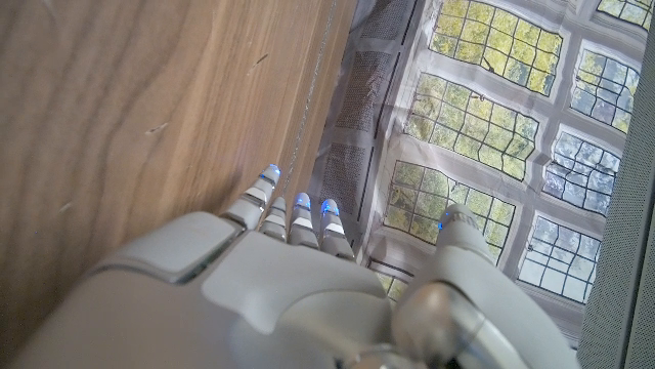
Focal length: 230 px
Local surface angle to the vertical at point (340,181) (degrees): 12
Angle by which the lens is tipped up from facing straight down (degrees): 86
